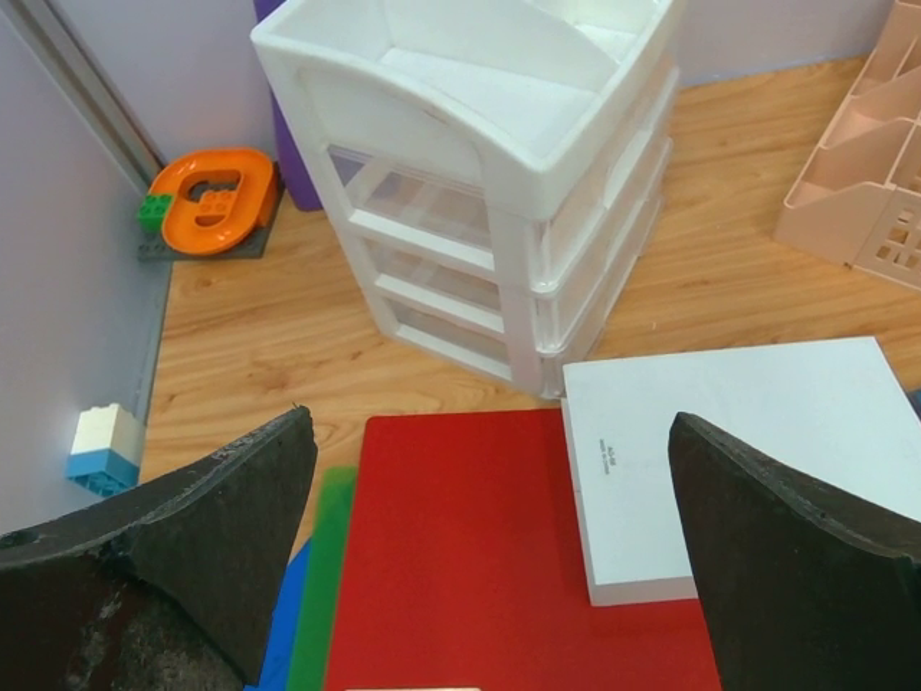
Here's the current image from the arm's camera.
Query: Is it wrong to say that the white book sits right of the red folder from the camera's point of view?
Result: no
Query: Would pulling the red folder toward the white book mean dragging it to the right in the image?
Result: yes
